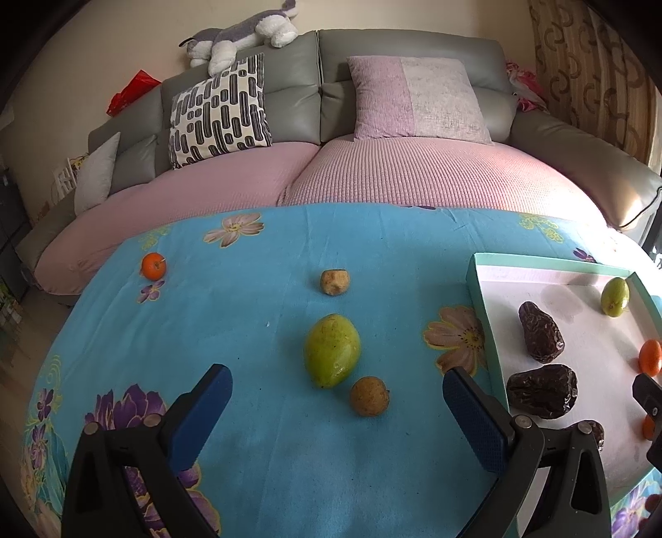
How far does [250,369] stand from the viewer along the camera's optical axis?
0.585ft

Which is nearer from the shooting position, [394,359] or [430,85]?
[394,359]

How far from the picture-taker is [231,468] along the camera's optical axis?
125mm

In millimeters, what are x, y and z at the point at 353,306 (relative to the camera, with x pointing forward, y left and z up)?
(214, -15, -12)

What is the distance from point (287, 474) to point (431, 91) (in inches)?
32.86

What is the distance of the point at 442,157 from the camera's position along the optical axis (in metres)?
0.438

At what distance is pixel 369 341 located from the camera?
18.9 cm

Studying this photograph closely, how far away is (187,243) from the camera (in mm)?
312

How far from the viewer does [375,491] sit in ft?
0.370

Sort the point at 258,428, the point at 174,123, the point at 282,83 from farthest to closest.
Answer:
the point at 282,83
the point at 174,123
the point at 258,428

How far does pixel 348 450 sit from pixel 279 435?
45mm

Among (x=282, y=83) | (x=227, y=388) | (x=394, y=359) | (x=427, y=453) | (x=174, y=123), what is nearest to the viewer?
(x=227, y=388)

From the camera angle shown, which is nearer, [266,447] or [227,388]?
[227,388]

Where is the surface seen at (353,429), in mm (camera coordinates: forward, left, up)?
(142, -11, -86)

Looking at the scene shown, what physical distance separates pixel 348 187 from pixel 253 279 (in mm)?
242

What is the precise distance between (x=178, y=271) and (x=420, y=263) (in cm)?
28.3

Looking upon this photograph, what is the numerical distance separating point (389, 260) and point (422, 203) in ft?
0.540

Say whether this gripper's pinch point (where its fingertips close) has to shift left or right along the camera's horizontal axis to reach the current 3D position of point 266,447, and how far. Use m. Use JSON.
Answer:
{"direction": "left", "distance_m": 0.044}

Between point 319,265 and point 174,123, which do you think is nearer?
point 319,265

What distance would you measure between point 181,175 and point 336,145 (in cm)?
46.6

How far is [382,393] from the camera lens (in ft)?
0.460

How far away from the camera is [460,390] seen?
88 millimetres

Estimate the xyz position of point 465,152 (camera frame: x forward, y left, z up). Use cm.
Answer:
(45.9, -29.4, 31.7)

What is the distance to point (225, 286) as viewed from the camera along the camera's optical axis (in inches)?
9.65

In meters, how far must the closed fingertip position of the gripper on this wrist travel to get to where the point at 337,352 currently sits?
0.026

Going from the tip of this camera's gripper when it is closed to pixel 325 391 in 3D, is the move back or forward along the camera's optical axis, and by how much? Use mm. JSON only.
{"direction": "forward", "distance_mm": 32}

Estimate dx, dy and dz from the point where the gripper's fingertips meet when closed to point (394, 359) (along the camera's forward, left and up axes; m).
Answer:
(0.045, -0.043, -0.014)
